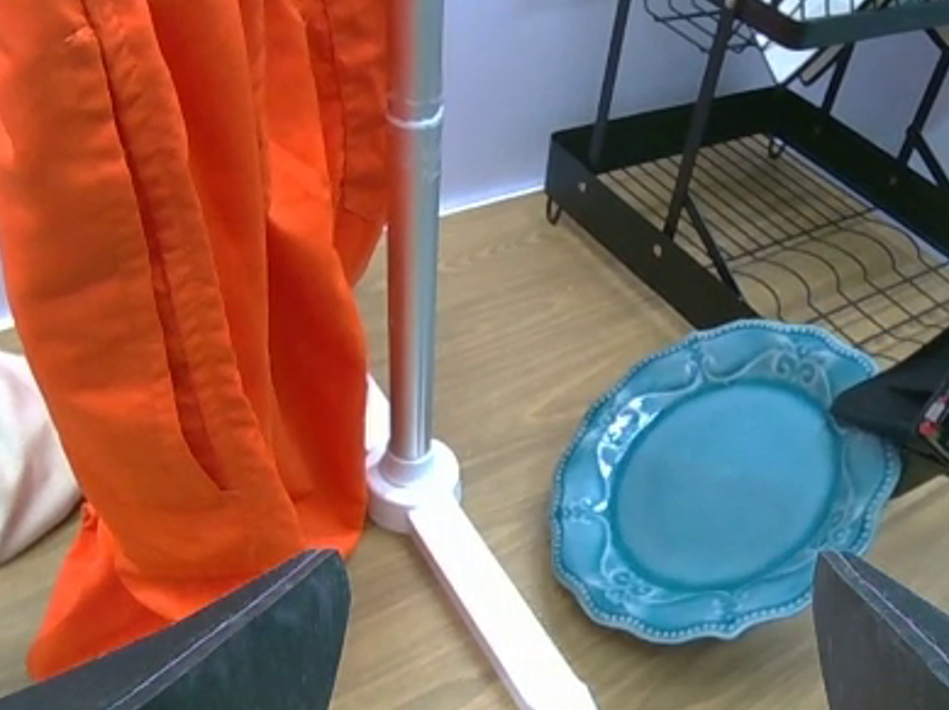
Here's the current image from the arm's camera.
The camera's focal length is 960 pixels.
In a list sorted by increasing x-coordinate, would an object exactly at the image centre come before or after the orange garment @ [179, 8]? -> After.
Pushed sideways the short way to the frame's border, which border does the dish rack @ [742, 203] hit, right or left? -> Right.
